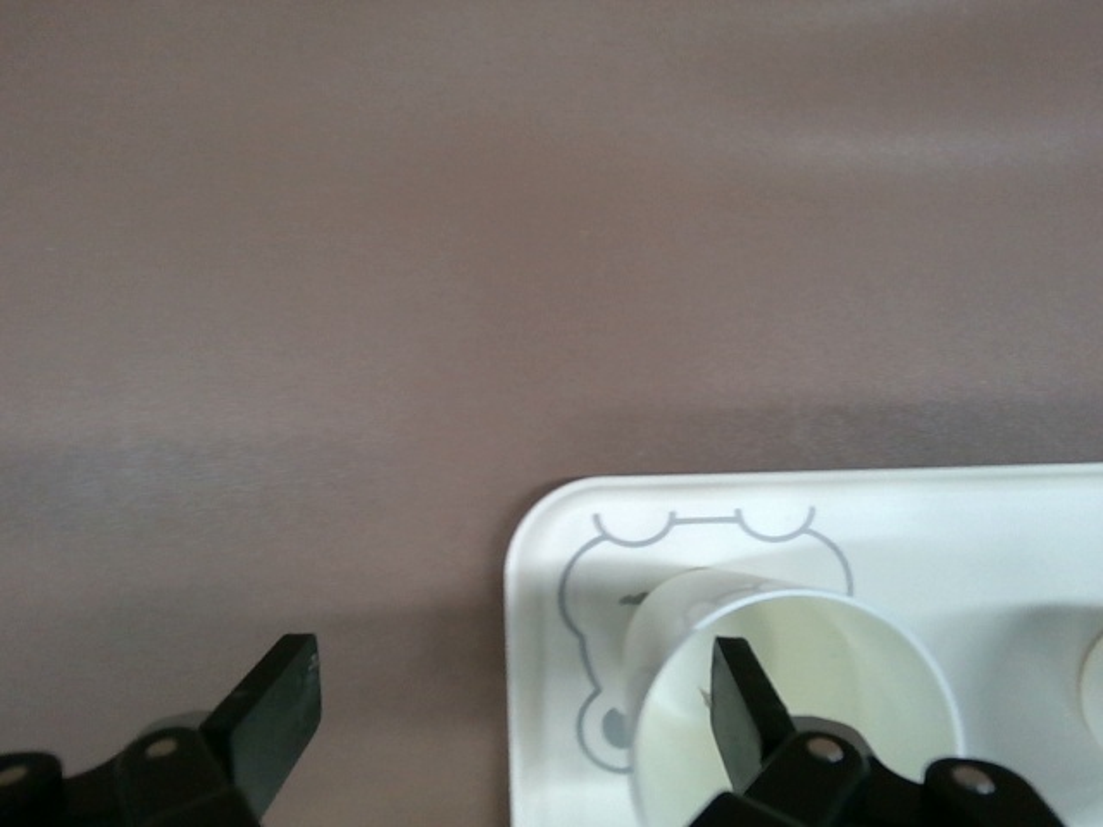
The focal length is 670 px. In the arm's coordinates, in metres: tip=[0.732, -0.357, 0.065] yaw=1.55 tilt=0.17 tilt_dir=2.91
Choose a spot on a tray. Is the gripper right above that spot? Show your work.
Tray: pixel (983, 559)
Where the gripper would land: (520, 618)
Gap right in the image: about 0.165 m
Gap up in the image: about 0.014 m
Image right, in the arm's axes = (cos(yaw), sin(yaw)) = (cos(1.55), sin(1.55)) = (0.021, 1.000)
Image up, in the arm's axes = (-sin(yaw), cos(yaw)) = (-1.000, 0.021)
Move = gap right * image right + gap up * image up = 0.165 * (0.021, 1.000) + 0.014 * (-1.000, 0.021) = (-0.011, 0.165) m
Target = tip + move = (0.732, -0.357) + (-0.011, 0.165) = (0.721, -0.192) m
Distance to move = sqrt((-0.011)^2 + 0.165^2) = 0.165 m
Lined up (within 0.02 m)? 0.165 >= 0.02, so no
